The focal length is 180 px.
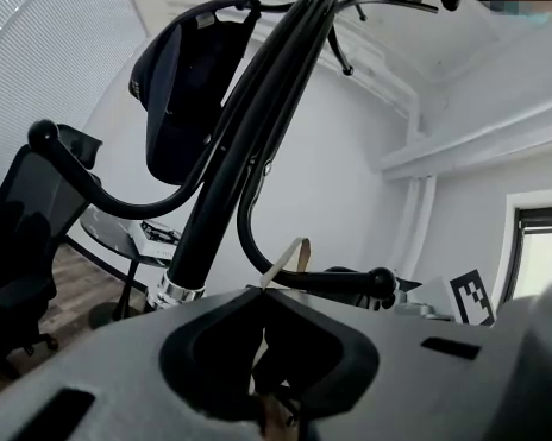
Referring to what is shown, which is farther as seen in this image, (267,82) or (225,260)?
(225,260)

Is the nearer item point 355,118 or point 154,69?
point 154,69

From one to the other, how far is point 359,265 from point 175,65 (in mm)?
1960

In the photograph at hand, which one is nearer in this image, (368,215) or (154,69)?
(154,69)

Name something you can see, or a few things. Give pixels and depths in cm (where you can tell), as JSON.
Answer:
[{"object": "dark umbrella shaft", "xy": [237, 147], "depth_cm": 12.6}, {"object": "beige strap", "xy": [290, 254]}]

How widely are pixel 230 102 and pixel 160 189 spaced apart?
5.396ft

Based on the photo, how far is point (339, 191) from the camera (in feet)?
5.471

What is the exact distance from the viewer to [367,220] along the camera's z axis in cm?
172.8

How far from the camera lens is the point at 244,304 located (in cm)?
9.0

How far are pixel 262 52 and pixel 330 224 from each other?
1.628 m

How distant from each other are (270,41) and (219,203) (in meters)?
0.165

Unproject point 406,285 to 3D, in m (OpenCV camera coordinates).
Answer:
(0.791, 0.410, 0.960)

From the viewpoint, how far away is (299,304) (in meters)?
0.092

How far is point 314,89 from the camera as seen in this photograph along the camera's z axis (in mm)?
1618

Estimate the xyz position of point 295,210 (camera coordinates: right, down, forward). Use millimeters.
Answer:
(176, -84, 1602)

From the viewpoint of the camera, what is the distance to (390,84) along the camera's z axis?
52.60 inches

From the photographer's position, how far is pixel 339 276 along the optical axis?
0.428ft

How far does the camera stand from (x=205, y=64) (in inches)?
7.19
